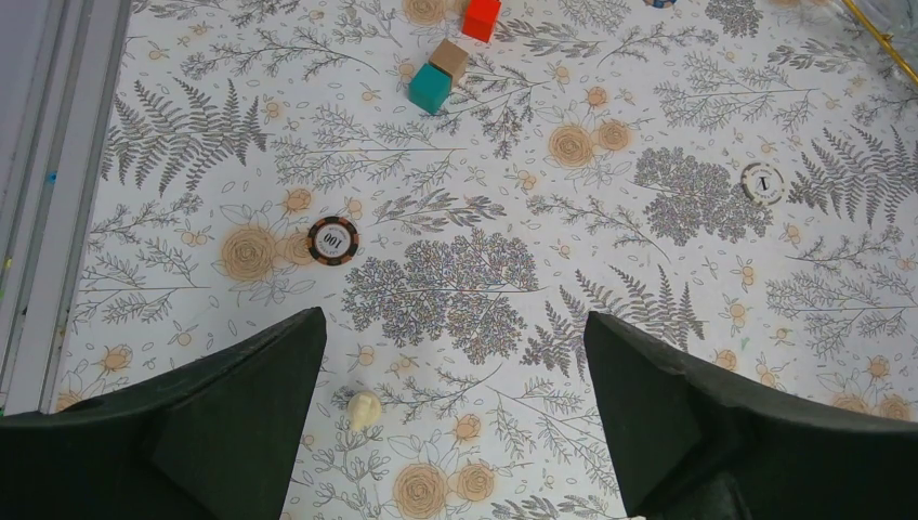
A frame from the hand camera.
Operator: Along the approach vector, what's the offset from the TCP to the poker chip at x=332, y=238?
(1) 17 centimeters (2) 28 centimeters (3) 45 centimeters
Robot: (1)
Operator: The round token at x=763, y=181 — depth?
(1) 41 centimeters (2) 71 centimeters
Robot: (1)
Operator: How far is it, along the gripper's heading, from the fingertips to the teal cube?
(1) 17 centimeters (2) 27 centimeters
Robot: (2)
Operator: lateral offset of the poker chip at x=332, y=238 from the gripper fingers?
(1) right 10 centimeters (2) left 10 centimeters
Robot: (2)
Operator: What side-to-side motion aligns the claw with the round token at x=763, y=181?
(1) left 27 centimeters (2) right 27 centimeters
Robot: (2)
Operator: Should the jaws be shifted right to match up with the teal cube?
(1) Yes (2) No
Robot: (2)
